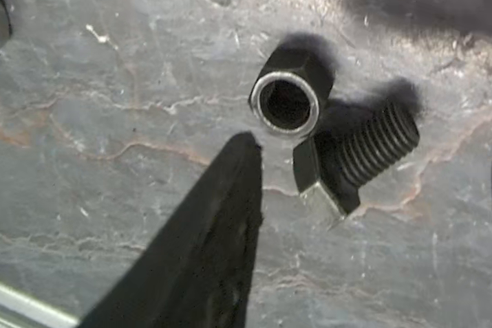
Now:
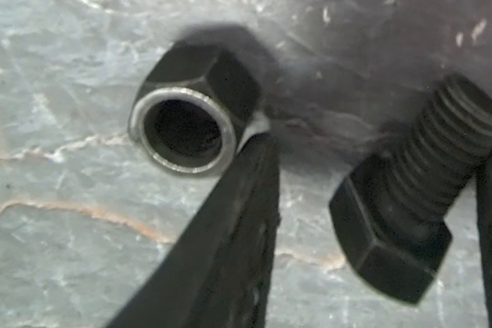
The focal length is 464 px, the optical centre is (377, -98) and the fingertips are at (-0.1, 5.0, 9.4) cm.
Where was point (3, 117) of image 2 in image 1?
[140, 77]
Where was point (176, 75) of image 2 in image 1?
[285, 64]
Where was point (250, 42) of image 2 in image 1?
[314, 36]
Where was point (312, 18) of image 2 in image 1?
[357, 22]
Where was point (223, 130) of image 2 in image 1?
[312, 104]
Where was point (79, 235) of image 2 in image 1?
[177, 173]
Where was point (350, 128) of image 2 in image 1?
[377, 104]
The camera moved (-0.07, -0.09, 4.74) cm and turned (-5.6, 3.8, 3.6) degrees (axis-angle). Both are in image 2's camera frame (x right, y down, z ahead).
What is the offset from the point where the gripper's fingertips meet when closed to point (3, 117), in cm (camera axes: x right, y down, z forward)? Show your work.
Same point in image 1: (140, 77)
Lens distortion: small
Corrected for the turn = (140, 77) rotated by (5.6, -3.8, -3.6) degrees = (119, 47)
Shift in x = 119 - 3 = 116 px
Pixels from centre = 119 - 377 = -258 px
Depth = (focal length * move right - pixels from centre * move ahead) / shift = (464 * (-0.07) - (-258) * 4.74) / 116 = (-32.48 - (-1222.92)) / 116 = 1190.44 / 116 = 10.3 cm
Right of the camera: about -8.3 cm
Down from the camera: about 4.5 cm
From the fingertips = (right, down, depth) - fingertips = (-8.3, 4.5, 10.3) - (-0.1, 5.0, 9.4) = (-8.2, -0.5, 0.9) cm
If I closed now, would that point be between the fingertips? no
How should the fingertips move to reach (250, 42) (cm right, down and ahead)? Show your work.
Same point in image 1: (314, 36)
Lens distortion: small
Corrected for the turn = (314, 36) rotated by (5.6, -3.8, -3.6) degrees = (291, -6)
Shift in y = -6 - 42 = -48 px
Pixels from centre = -6 - (-98) = 92 px
Depth = (focal length * move down - pixels from centre * move ahead) / shift = (464 * (-0.09) - 92 * 4.74) / (-48) = (-41.76 - 436.08) / (-48) = -477.84 / (-48) = 10.0 cm
Right of the camera: about -2.7 cm
Down from the camera: about 2.8 cm
From the fingertips = (right, down, depth) - fingertips = (-2.7, 2.8, 10.0) - (-0.1, 5.0, 9.4) = (-2.6, -2.2, 0.6) cm
If I closed now, would that point be between the fingertips? maybe
